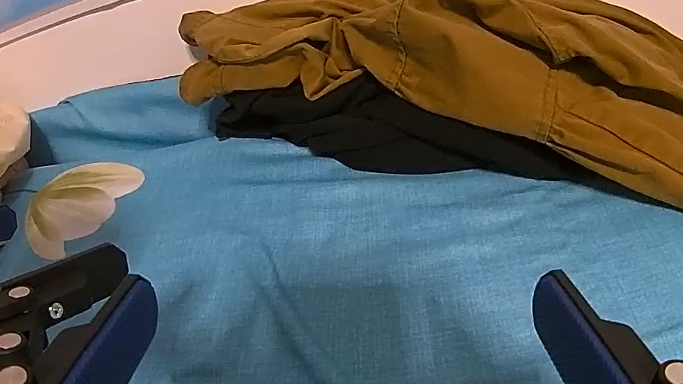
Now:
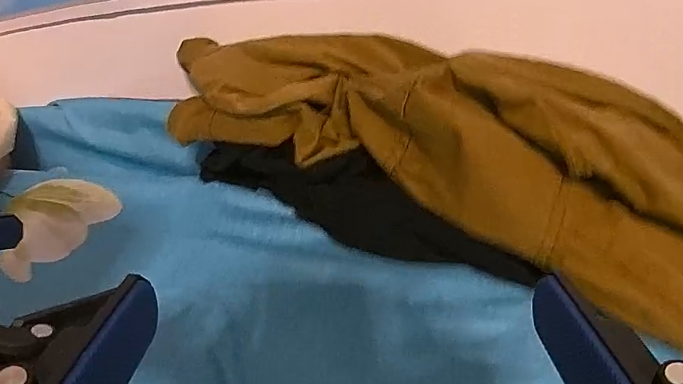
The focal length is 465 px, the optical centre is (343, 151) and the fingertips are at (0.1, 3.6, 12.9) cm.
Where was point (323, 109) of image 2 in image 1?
[323, 46]
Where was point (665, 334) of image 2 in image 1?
[673, 195]
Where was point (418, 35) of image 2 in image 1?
out of view
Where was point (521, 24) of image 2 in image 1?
out of view
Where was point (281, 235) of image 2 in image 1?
[300, 172]
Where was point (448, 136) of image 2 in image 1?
[440, 44]
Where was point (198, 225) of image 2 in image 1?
[220, 178]
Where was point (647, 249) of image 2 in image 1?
[640, 119]
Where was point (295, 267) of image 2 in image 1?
[317, 198]
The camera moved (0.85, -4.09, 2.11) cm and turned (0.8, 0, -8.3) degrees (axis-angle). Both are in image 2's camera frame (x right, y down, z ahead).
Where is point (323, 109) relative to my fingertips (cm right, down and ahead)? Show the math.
Match in image 1: (323, 46)
Lens distortion: small
Corrected for the turn = (323, 46) rotated by (-0.8, 0, 8.3) degrees = (338, 51)
Disparity in y = 51 − 109 = -58 px
Pixels from centre = 51 − 151 = -100 px
Depth = (focal length × move down − pixels from centre × move ahead) / disparity = (465 × (-4.09) − (-100) × 2.11) / (-58) = (-1901.85 − (-211)) / (-58) = -1690.85 / (-58) = 29.2 cm
Right of the camera = (x − centre x) × depth / focal length = (323 − 343) × 29.2 / 465 = -1.3 cm
Down from the camera = (y − centre y) × depth / focal length = (109 − 151) × 29.2 / 465 = -2.6 cm
From the fingertips = (right, down, depth) − fingertips = (-1.3, -2.6, 29.2) − (0.1, 3.6, 12.9) = (-1.4, -6.2, 16.3) cm
Between the fingers? no
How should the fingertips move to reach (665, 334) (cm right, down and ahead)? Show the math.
Match in image 1: (673, 195)
Lens distortion: too large to triangulate
Depth by eye ≈ 18.4 cm
Right of the camera ≈ 16.6 cm
Down from the camera ≈ 9.5 cm
From the fingertips = (right, down, depth) − fingertips = (16.6, 9.5, 18.4) − (0.1, 3.6, 12.9) = (16.5, 5.9, 5.5) cm
Between the fingers? no
